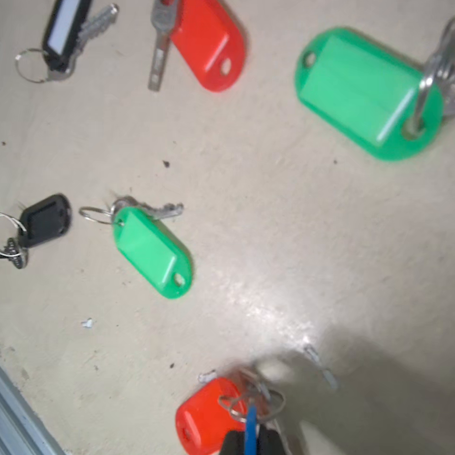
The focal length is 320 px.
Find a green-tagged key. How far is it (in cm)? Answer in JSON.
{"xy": [376, 98], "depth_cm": 9.1}
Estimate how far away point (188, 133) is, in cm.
13.1
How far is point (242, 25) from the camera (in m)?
0.116
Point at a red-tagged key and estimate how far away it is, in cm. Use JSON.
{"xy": [207, 38], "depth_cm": 11.9}
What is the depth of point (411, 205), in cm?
9.4
